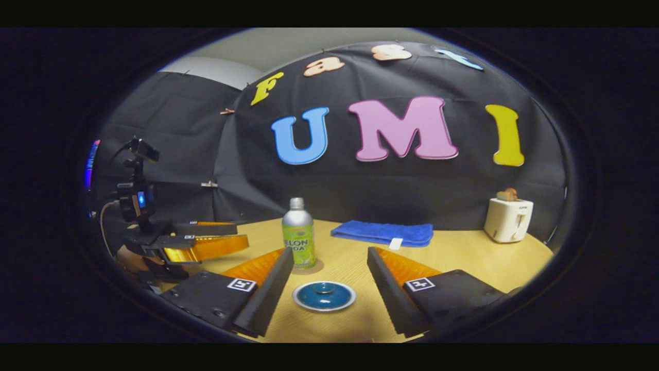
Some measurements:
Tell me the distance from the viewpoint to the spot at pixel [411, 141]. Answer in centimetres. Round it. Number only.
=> 44
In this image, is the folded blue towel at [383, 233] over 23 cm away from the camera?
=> yes
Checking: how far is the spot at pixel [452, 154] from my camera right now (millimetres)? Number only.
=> 361
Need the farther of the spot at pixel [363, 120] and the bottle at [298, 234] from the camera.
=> spot at pixel [363, 120]
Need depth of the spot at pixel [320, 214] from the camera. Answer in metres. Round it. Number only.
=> 0.79
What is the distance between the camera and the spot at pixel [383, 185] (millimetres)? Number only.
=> 558
